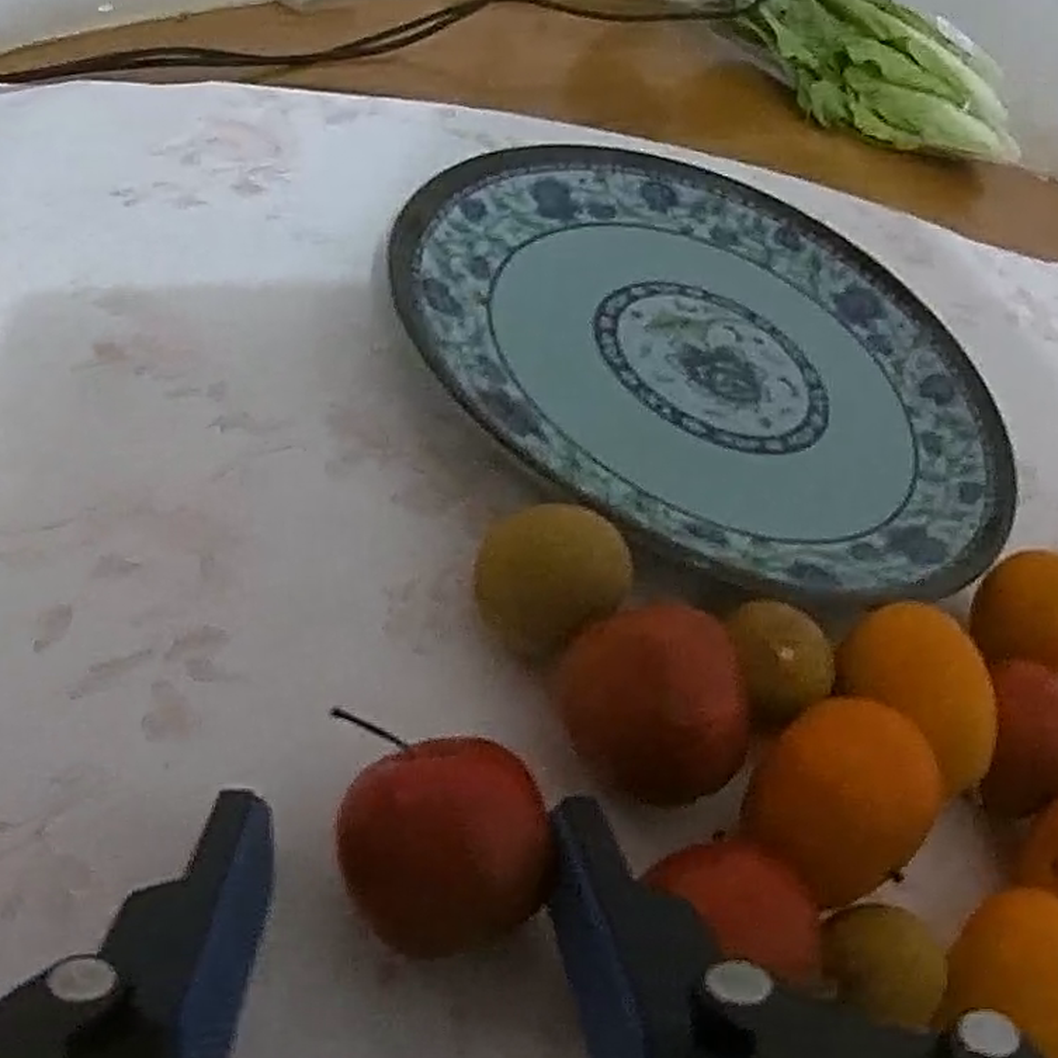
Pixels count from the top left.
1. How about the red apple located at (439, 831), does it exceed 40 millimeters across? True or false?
False.
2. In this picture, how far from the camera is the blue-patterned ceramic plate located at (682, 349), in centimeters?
21.0 centimeters from the camera.
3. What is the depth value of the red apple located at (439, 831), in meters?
Roughly 0.106 meters.
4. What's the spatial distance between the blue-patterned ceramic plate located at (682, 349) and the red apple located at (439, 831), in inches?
Close to 6.1 inches.
